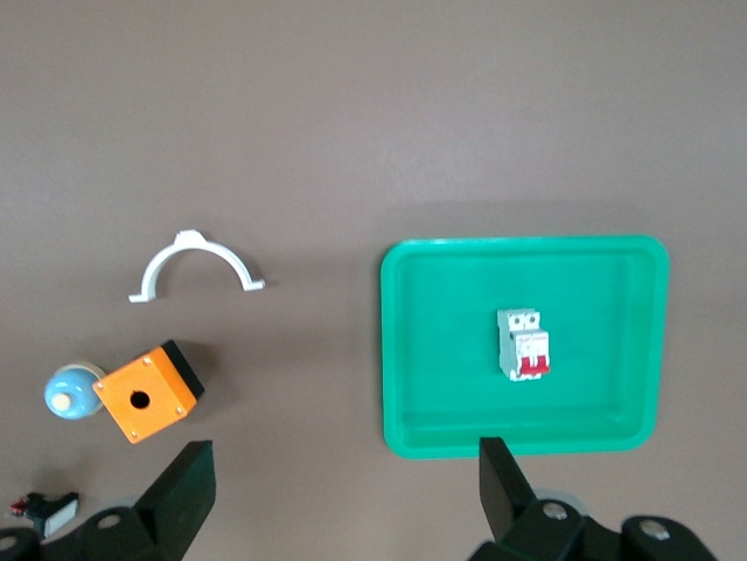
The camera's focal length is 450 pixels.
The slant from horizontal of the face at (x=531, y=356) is 9°.
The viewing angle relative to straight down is 10°.
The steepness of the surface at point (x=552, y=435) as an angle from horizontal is 53°.
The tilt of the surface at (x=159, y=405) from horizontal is 2°.
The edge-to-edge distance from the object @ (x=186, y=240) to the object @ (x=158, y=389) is 4.9 centimeters.
